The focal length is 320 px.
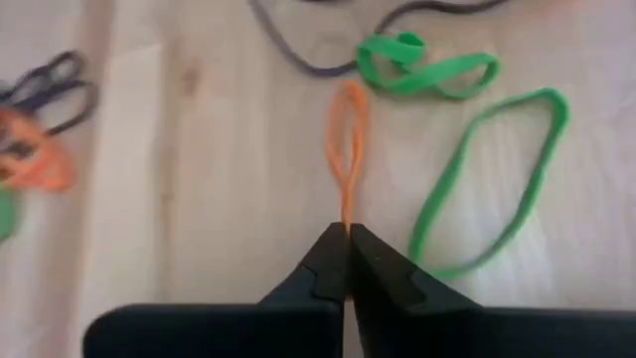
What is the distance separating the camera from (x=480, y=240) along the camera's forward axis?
4.40 inches

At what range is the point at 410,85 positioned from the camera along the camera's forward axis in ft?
0.406

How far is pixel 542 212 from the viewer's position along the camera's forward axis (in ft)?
0.358

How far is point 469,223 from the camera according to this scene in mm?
114

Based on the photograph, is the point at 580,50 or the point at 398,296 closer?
the point at 398,296

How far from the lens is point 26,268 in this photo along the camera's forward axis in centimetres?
16.0

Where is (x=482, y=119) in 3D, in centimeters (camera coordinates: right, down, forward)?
(6.3, -2.3, 12.2)

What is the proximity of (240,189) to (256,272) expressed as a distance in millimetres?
36

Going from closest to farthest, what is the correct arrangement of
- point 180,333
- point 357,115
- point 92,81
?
point 180,333 < point 357,115 < point 92,81

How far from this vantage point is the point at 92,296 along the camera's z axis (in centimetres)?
14.5

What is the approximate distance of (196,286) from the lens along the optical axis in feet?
0.440

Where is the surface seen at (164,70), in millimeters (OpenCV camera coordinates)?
(-82, -59, 171)

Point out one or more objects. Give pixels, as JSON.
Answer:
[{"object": "orange rubber band", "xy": [346, 149]}]

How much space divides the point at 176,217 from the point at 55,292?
7.1cm

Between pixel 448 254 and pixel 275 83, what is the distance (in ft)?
0.342

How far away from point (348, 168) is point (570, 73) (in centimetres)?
9.0

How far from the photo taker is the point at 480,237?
11.2 centimetres

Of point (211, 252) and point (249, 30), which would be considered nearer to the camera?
point (211, 252)
